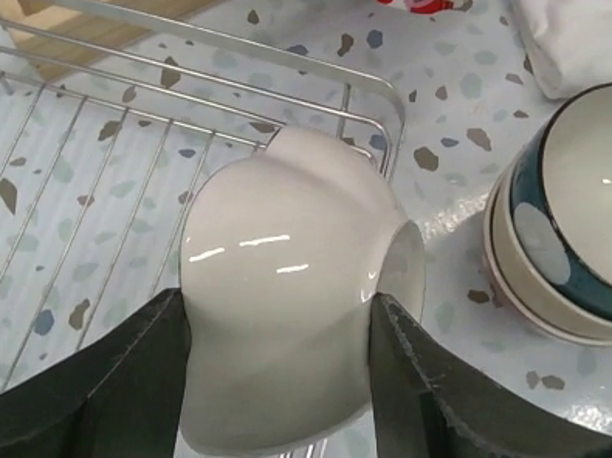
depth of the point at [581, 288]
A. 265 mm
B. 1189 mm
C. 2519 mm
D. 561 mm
A

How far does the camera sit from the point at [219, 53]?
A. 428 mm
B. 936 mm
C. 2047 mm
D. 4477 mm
A

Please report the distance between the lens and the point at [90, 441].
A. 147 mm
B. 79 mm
B

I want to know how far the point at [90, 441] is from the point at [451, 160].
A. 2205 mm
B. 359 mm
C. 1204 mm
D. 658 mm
B

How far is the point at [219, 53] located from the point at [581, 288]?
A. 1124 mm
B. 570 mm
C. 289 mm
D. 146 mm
C

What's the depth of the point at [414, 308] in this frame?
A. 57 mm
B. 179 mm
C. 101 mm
B

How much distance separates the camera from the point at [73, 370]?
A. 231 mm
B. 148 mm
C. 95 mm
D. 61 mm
C

